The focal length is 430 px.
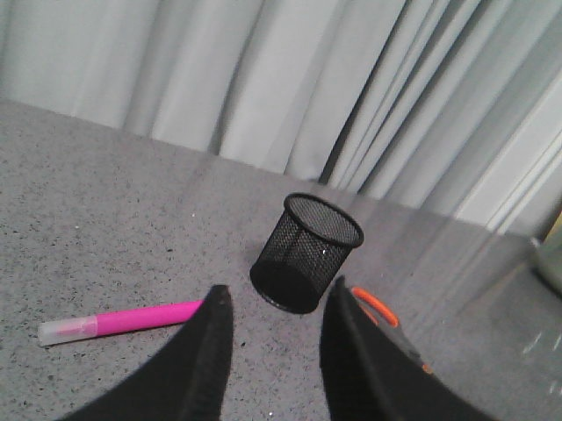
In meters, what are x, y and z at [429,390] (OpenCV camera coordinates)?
(0.023, 0.031, 0.067)

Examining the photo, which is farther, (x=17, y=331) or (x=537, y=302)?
(x=537, y=302)

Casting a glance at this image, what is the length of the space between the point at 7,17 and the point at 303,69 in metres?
0.393

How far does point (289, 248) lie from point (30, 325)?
0.729ft

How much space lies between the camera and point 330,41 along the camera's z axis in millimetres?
680

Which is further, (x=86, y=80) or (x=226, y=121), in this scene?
(x=226, y=121)

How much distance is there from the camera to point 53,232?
0.383 meters

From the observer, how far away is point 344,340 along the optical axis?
8.8 cm

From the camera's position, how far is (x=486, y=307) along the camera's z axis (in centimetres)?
67.2

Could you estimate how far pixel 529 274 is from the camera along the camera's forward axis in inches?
36.02

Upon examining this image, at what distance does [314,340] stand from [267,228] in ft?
0.621

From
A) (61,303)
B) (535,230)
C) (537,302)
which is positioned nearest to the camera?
(61,303)

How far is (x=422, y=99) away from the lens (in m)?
0.841

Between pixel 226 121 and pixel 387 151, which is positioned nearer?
pixel 226 121

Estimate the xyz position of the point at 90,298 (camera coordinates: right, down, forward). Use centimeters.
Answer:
(-15.0, 8.4, 34.0)

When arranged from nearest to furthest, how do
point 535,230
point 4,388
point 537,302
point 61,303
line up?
point 4,388
point 61,303
point 537,302
point 535,230

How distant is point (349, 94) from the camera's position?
77.5 cm

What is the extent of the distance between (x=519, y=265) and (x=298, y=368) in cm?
75.5

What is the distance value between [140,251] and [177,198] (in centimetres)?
12.9

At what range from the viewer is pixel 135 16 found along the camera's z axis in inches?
21.68

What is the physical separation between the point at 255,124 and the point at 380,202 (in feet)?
1.120

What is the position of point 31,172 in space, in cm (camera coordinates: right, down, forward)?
(-25.6, -1.9, 44.4)

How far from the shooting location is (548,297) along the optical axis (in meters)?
0.836
